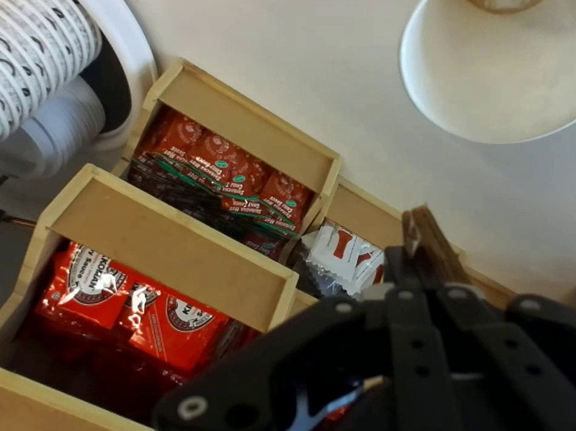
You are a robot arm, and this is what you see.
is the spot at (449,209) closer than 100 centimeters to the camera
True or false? True.
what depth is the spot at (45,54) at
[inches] That's 13.0 inches.
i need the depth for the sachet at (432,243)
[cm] It's about 15.4 centimeters away.
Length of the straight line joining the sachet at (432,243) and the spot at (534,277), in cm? Approximately 36.8 centimeters.
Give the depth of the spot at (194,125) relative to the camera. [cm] 38.0 centimeters.
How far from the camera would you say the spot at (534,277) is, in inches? I'd say 17.8 inches.
